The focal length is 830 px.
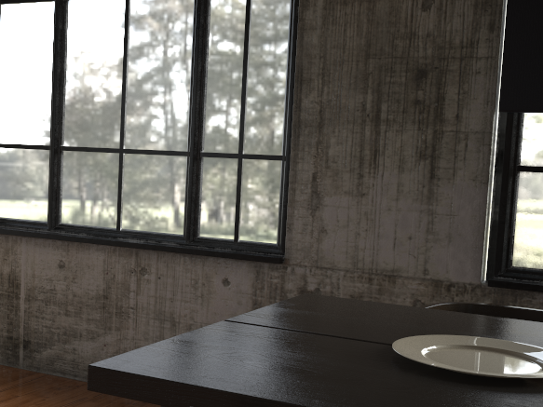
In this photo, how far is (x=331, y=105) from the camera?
190 inches

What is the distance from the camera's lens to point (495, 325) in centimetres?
311

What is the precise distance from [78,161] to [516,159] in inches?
113

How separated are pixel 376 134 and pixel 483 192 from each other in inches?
26.3

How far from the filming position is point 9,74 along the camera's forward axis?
589 cm

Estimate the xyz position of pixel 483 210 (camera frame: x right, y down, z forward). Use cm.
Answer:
(113, 4, 451)

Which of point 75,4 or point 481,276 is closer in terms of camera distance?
point 481,276

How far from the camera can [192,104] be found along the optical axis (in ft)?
17.3

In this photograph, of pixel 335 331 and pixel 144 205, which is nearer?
pixel 335 331

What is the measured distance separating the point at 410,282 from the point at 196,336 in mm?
2330

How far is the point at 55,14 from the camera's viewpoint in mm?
5676

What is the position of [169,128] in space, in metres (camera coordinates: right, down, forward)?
(-0.66, -0.49, 5.38)

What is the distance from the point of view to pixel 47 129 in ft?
18.9

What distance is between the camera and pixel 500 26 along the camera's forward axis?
14.6 ft

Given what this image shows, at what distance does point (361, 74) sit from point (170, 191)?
1.48 meters

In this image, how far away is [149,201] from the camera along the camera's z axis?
5.45 metres

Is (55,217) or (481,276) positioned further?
(55,217)

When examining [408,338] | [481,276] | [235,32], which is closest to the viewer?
[408,338]

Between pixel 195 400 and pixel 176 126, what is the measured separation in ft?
11.5

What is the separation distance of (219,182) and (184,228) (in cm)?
39

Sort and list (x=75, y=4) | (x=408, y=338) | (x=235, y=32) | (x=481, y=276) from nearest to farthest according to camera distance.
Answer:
1. (x=408, y=338)
2. (x=481, y=276)
3. (x=235, y=32)
4. (x=75, y=4)

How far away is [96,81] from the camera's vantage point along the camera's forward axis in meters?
5.60

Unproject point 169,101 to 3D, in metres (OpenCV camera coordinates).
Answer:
(-0.67, -0.67, 5.38)
